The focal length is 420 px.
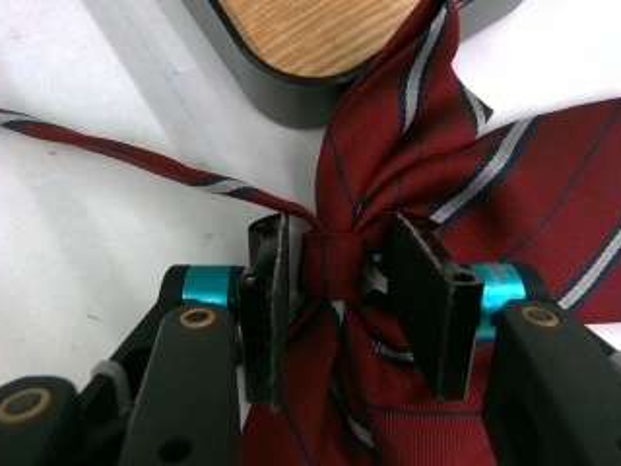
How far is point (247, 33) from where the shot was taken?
11.0cm

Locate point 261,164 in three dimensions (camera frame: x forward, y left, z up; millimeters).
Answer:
(116, 14, 19)

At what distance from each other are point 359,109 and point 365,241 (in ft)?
0.09

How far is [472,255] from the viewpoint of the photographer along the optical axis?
9.7 cm

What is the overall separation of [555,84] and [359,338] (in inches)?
3.89

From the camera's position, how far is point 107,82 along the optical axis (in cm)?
11.6

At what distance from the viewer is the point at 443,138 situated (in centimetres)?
9.7

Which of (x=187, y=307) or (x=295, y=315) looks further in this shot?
(x=295, y=315)

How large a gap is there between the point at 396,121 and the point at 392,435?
63 millimetres

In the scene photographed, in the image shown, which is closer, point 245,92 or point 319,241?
point 319,241

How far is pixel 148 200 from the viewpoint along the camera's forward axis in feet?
0.37

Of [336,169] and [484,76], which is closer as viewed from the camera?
[336,169]

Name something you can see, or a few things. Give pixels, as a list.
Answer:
- striped bow tie [507, 183]

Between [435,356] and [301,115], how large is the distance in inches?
2.60

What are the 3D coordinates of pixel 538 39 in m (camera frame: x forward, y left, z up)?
(0.128, -0.068, 0.058)

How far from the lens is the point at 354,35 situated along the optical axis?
0.372 feet

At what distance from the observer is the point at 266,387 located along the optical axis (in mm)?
72

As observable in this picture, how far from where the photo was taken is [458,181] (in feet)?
0.31
